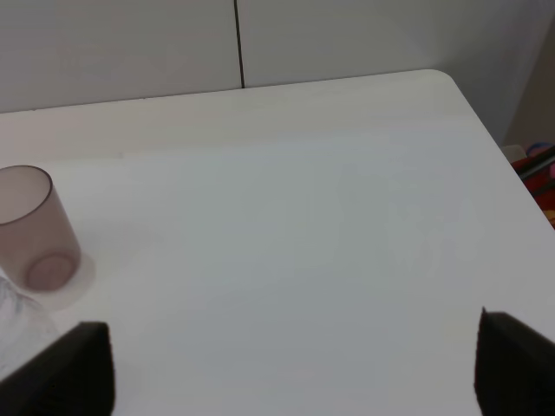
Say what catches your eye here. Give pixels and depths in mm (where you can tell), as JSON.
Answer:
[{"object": "pink cup", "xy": [35, 229], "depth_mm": 408}, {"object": "bottle", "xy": [17, 321]}]

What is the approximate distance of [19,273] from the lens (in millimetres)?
432

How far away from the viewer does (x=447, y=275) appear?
45.2 cm

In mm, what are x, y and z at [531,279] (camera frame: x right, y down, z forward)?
(215, 57, 445)

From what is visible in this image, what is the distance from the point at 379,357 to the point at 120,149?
367mm

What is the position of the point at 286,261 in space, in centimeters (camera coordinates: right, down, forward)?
(1.0, 4.5, 47.1)

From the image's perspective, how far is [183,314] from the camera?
1.438 feet

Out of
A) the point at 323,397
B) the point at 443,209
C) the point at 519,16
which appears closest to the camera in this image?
the point at 323,397

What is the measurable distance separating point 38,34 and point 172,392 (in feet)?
1.401

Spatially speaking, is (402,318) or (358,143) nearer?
(402,318)

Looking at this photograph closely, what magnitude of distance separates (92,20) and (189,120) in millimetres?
149

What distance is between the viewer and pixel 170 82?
0.657 metres

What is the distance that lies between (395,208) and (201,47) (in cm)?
30.7

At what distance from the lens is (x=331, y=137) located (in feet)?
1.945

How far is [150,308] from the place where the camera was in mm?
444

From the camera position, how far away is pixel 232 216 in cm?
51.4

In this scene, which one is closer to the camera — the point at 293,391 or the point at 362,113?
the point at 293,391

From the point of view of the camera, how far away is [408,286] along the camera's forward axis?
0.446 meters
